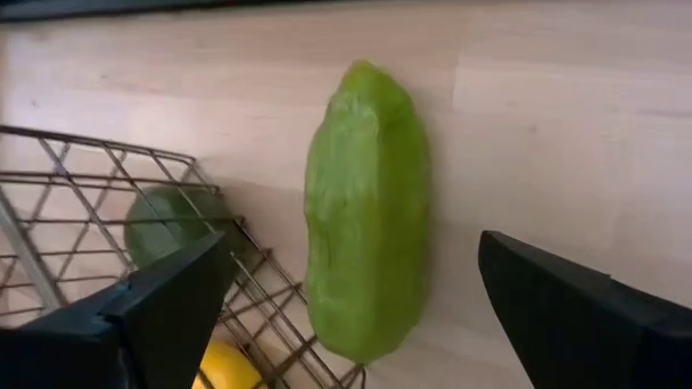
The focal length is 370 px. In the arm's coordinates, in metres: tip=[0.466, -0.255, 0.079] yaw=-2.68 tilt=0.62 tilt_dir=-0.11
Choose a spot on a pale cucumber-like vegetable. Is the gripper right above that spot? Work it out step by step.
Pale cucumber-like vegetable: at (367, 176)
Spot straight below the gripper: (407, 229)
Error right in the picture ~ -0.013 m
Error up in the picture ~ 0.020 m
Picture right, in the arm's axes = (cos(yaw), sin(yaw)) = (cos(-2.68), sin(-2.68)) = (-0.895, -0.445)
Picture up, in the arm's axes = (-sin(yaw), cos(yaw)) = (0.445, -0.895)
Move = error right * picture right + error up * picture up = -0.013 * (-0.895, -0.445) + 0.020 * (0.445, -0.895) = (0.021, -0.012) m
Goal = tip + move = (0.466, -0.255) + (0.021, -0.012) = (0.487, -0.267) m
Distance to move = sqrt(0.021**2 + (-0.012)**2) = 0.024 m
Lined up (within 0.02 m)? 0.024 >= 0.02, so no
